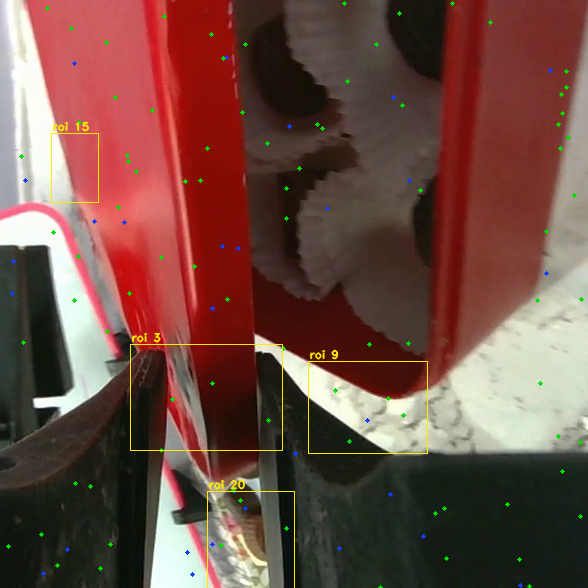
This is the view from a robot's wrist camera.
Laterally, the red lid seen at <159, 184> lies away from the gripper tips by 0.9 centimeters to the left.
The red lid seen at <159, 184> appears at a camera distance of 10.7 centimeters.
